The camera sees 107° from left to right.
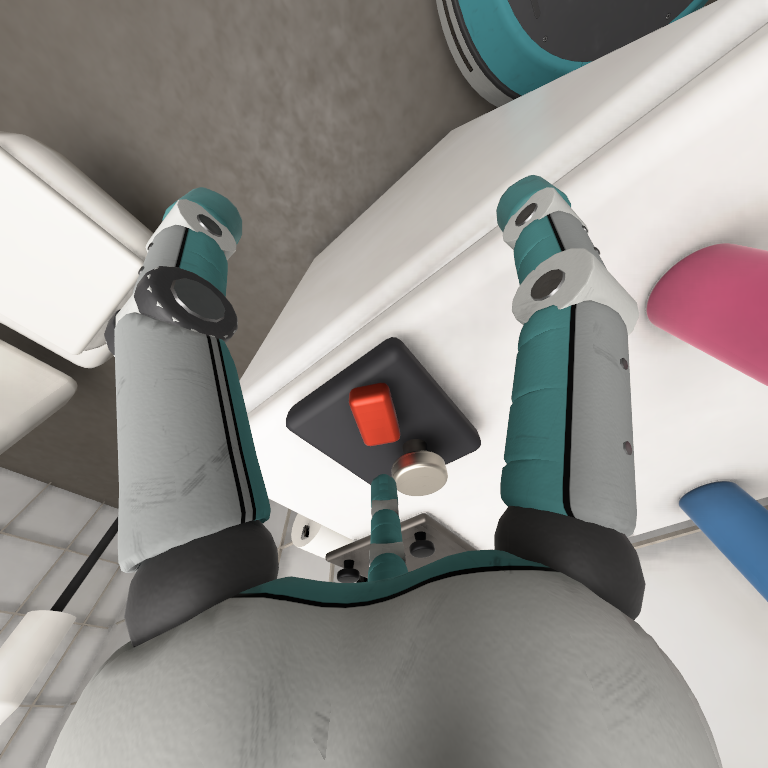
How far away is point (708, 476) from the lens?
14.85 inches

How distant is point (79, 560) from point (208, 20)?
8.595 feet

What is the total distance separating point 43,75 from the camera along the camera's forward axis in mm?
726

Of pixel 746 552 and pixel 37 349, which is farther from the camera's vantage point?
pixel 37 349

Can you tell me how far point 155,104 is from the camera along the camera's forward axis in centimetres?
76.7

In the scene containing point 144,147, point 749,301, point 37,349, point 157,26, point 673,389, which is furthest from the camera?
point 37,349

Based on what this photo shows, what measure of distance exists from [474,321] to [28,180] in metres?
0.989

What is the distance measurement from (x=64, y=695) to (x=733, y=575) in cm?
271.4

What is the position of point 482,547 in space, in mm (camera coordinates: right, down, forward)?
(170, 283, 482)

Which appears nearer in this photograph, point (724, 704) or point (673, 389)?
point (673, 389)

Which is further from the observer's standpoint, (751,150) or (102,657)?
(102,657)

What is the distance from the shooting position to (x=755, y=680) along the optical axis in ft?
1.226

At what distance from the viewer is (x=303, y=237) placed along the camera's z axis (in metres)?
0.980

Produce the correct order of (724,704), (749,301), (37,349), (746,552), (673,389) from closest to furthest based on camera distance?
(749,301) → (673,389) → (746,552) → (724,704) → (37,349)

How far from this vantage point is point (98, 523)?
183.6 centimetres

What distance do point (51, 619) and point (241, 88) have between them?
143.9 centimetres

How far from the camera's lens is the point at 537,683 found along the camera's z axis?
0.024 metres

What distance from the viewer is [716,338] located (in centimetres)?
17.3

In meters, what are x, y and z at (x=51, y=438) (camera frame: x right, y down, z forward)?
(-1.803, 0.296, 1.512)

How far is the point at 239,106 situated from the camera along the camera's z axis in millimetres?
777

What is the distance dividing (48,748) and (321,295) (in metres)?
2.479

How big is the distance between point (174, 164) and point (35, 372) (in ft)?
2.895

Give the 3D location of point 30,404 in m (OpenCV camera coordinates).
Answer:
(-1.194, 0.069, 0.941)
